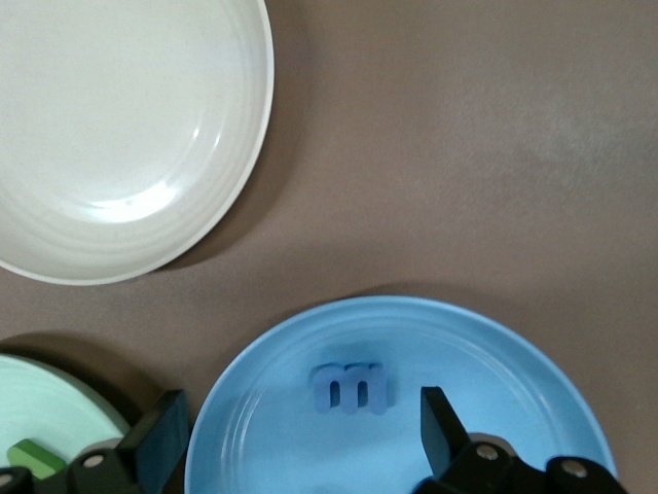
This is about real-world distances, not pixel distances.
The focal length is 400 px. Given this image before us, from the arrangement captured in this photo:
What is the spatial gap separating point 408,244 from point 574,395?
3.88 inches

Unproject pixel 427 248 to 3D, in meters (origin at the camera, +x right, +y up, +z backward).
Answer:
(0.048, 0.000, -0.200)

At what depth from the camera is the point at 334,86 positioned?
0.20 m

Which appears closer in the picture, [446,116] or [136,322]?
[446,116]

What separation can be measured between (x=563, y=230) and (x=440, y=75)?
0.316 ft

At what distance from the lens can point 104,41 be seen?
0.686 feet

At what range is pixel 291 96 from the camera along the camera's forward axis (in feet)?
0.67

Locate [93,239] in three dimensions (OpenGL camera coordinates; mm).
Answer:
(-128, 5, -213)

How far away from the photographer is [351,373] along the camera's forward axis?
7.77 inches

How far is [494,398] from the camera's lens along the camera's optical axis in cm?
19.2

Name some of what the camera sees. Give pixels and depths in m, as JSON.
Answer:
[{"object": "blue letter", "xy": [352, 387], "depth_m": 0.198}]

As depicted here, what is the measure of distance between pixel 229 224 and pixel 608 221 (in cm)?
18.8

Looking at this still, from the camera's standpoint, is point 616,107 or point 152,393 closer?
point 616,107

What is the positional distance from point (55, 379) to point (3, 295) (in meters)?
0.07

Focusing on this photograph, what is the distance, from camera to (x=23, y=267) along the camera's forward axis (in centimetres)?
20.1

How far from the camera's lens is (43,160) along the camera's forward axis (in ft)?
0.71

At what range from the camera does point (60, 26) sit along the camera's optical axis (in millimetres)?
211
